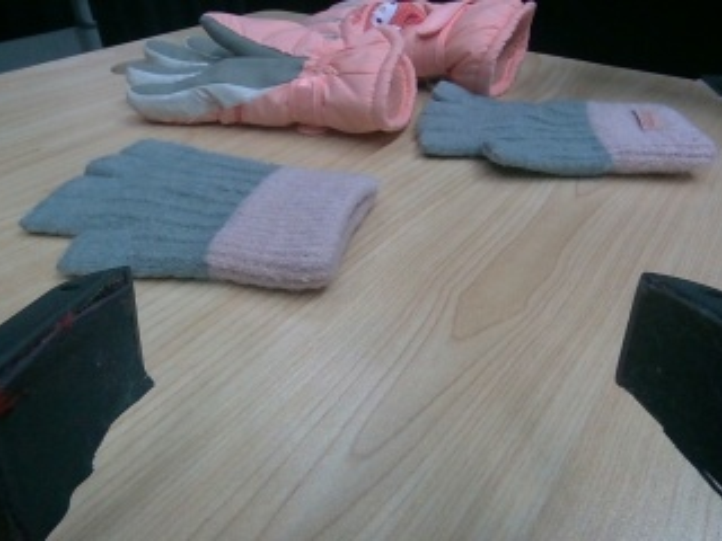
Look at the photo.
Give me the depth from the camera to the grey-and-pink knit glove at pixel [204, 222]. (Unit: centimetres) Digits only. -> 21.5
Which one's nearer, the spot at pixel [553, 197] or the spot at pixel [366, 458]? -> spot at pixel [366, 458]
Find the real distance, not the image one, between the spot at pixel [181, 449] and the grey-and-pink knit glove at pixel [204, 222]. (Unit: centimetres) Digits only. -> 10.8
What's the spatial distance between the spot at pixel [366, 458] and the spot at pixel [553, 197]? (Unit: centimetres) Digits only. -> 17.7
